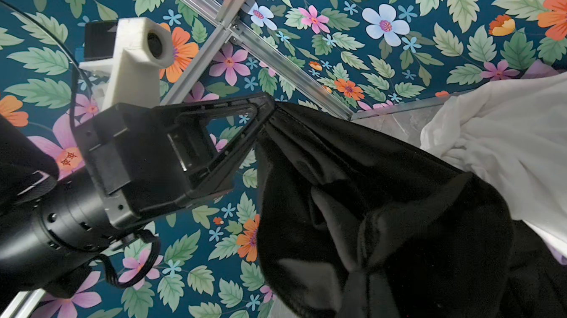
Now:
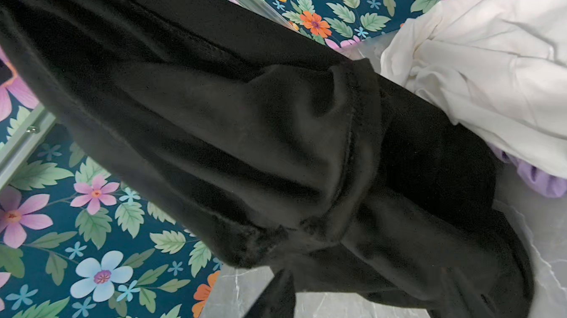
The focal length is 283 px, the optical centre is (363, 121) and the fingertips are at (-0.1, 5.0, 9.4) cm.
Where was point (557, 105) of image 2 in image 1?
out of view
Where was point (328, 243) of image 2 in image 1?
out of view
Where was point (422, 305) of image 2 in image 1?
out of view
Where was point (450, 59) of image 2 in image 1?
[506, 143]
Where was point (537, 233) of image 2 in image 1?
out of view
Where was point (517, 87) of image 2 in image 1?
out of view
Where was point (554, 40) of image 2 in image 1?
out of view
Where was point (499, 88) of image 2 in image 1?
out of view
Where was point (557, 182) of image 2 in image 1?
out of view
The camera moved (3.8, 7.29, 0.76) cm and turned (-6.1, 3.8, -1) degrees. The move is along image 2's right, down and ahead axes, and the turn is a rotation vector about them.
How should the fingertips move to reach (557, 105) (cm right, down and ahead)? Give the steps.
In image 1: out of view, so can't triangulate
Estimated depth ≈ 22.7 cm
Right of the camera = (x − centre x) × depth / focal length = (557 − 363) × 22.7 / 283 = 15.6 cm
Down from the camera = (y − centre y) × depth / focal length = (105 − 121) × 22.7 / 283 = -1.3 cm
From the fingertips = (right, down, depth) − fingertips = (15.6, -1.3, 22.7) − (-0.1, 5.0, 9.4) = (15.7, -6.3, 13.3) cm
Between the fingers? no
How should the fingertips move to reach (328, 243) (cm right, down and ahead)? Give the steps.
In image 1: out of view, so can't triangulate
Estimated depth ≈ 16.1 cm
Right of the camera ≈ -2.0 cm
Down from the camera ≈ 6.5 cm
From the fingertips = (right, down, depth) − fingertips = (-2.0, 6.5, 16.1) − (-0.1, 5.0, 9.4) = (-1.9, 1.5, 6.7) cm
Between the fingers? no
